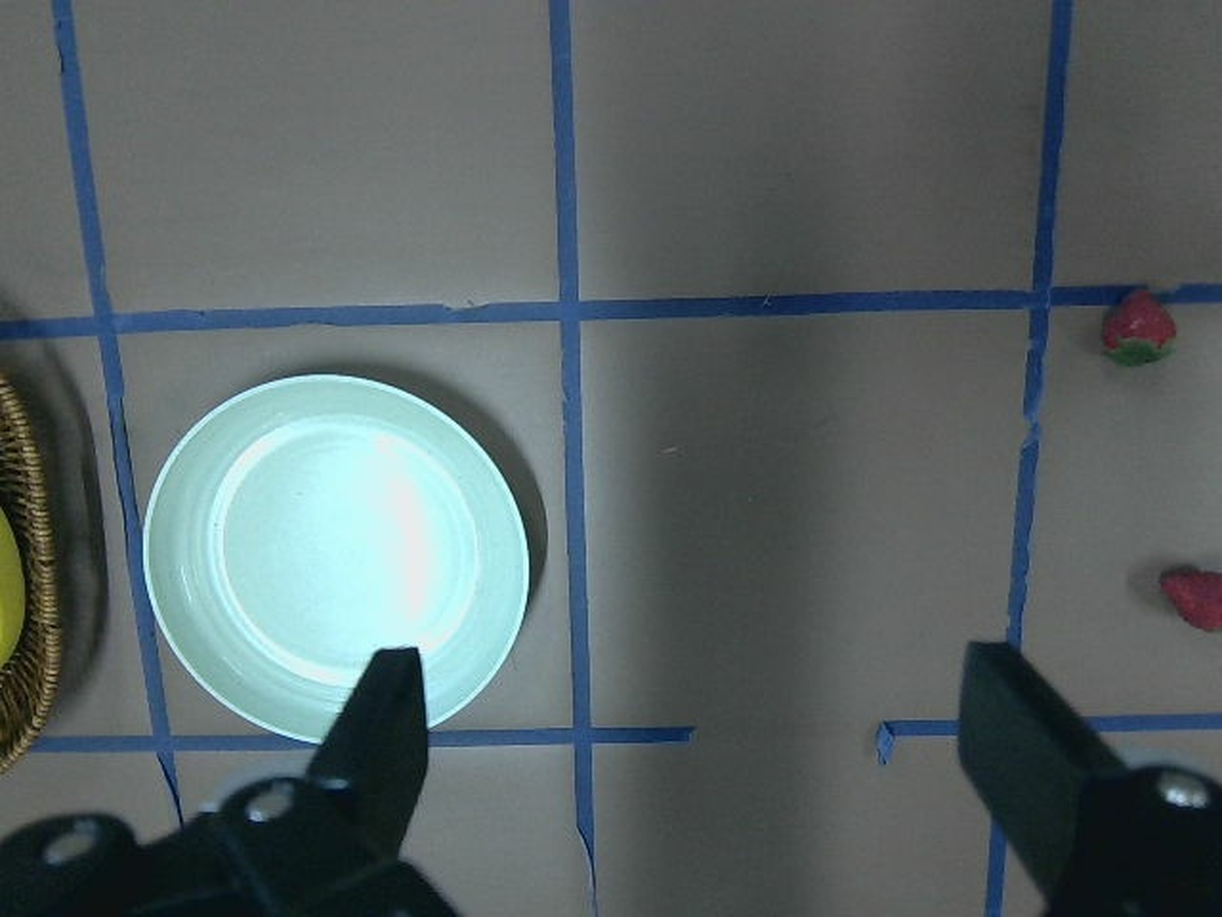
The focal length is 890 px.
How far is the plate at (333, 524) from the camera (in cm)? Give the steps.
True size ≈ 19.6 cm
Edge pixels: (146, 579), (522, 530)
Size in the image = √((522 − 146)² + (579 − 530)²) = 379 px
Depth = focal length × true size ÷ size in the image = 890 × 19.6 ÷ 379 = 46.0 cm
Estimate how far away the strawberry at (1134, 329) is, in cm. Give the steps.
True size ≈ 3.2 cm
Edge pixels: (1115, 306), (1157, 357)
Size in the image = √((1157 − 1115)² + (357 − 306)²) = 66 px
Depth = focal length × true size ÷ size in the image = 890 × 3.2 ÷ 66 = 43.2 cm
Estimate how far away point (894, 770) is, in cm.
50.6
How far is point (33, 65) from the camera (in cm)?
42.7
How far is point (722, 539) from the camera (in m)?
0.477
